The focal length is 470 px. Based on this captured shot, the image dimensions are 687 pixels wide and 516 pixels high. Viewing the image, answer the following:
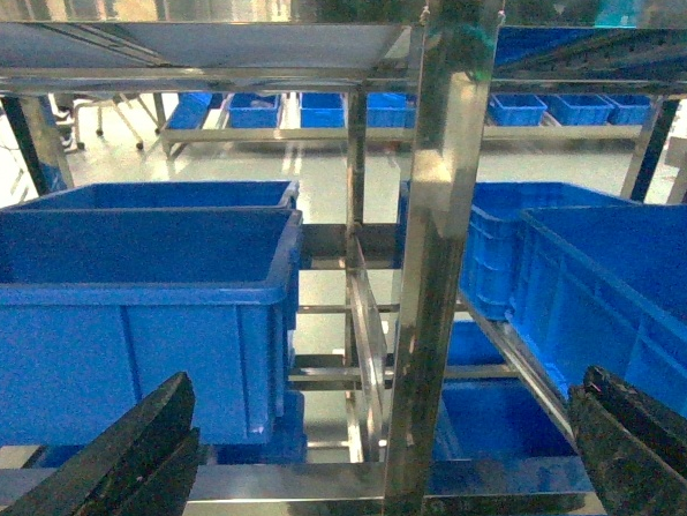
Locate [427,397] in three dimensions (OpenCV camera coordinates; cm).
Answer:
(6.4, 10.7, 35.4)

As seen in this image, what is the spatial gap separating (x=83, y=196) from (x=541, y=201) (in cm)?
100.8

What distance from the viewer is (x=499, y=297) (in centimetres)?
70.8

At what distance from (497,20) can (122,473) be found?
241 mm

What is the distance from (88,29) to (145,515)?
0.985 ft

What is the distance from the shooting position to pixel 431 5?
0.740ft

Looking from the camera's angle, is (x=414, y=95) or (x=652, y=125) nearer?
(x=414, y=95)

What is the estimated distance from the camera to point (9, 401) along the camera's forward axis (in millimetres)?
450

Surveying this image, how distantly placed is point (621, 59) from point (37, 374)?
0.628 m

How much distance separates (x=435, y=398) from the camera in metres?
0.353

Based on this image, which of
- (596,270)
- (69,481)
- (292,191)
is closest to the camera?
(69,481)

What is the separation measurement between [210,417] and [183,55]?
34.1cm

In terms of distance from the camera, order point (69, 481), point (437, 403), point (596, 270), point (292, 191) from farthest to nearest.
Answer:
point (292, 191), point (596, 270), point (437, 403), point (69, 481)

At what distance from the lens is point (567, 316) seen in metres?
0.520

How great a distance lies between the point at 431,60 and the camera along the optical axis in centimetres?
23.5

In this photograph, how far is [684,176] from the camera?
3.280 feet

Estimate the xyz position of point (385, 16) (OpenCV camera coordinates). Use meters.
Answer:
(0.021, -0.119, 0.232)

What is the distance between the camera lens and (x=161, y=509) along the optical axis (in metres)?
0.085

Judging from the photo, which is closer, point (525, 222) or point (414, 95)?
point (414, 95)

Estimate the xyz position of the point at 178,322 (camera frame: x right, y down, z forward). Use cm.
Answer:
(-14.5, 5.7, 40.8)

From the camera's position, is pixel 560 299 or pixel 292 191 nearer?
pixel 560 299

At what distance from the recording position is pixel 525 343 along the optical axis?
2.035 feet

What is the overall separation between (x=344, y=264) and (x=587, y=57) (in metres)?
0.674
